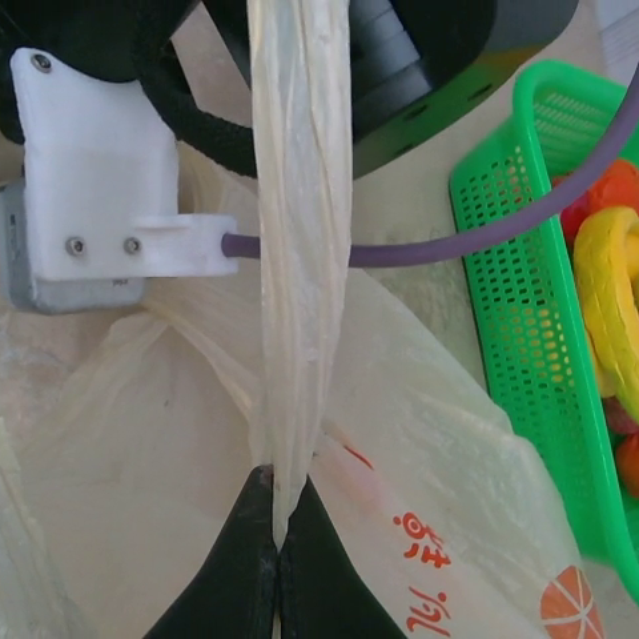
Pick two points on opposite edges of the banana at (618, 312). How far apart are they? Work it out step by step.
Physical span ≈ 16.0 cm
Opposite edges: (609, 208), (628, 417)
Span in pixels = sqrt((628 - 609)^2 + (417 - 208)^2) = 210 px
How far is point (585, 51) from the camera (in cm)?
63.3
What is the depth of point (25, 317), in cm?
25.1
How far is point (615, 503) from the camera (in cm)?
29.4
